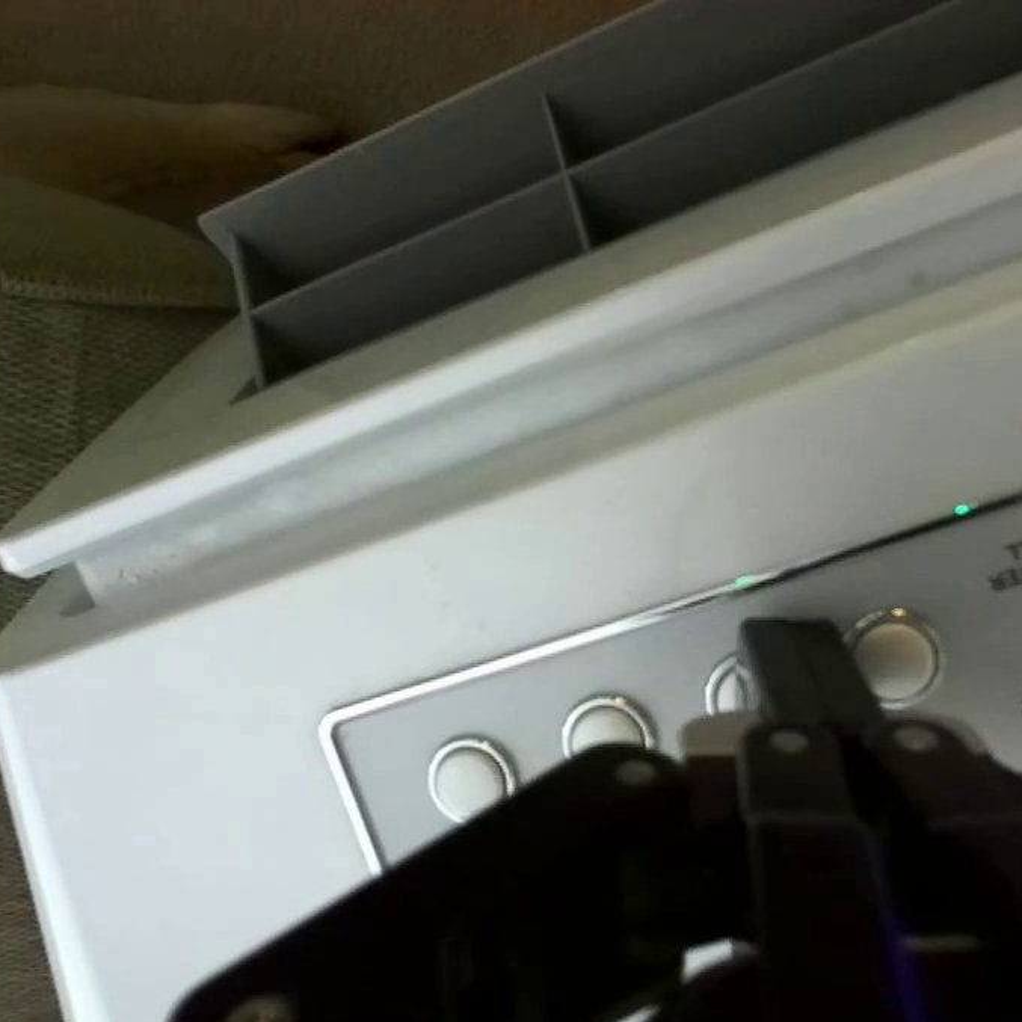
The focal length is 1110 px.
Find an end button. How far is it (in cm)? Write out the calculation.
Location: (470, 779)
Edge pixels: (433, 797), (501, 756)
Size in the image = sqrt((501 - 433)**2 + (797 - 756)**2) = 79 px
True size ~ 1.5 cm
Depth = focal length * true size / size in the image = 1110 * 1.5 / 79 = 21.1 cm
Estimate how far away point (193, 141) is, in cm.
75.4
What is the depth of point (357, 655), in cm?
19.7
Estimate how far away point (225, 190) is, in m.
0.76
